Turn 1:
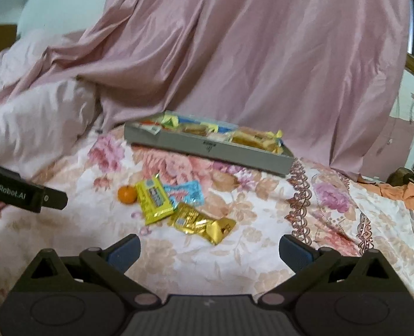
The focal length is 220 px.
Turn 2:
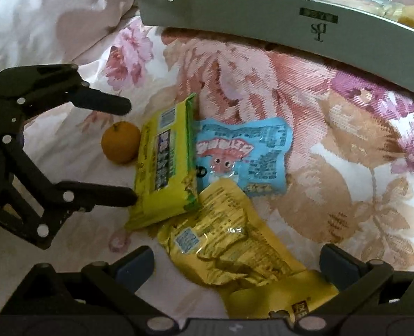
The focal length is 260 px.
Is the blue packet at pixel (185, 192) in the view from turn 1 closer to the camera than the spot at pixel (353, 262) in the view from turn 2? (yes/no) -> no
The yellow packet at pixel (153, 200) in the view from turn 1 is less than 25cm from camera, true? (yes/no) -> no
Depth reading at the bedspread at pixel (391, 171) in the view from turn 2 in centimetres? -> about 13.5cm
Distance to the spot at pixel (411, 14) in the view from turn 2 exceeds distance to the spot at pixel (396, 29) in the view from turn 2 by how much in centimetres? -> about 2.5cm
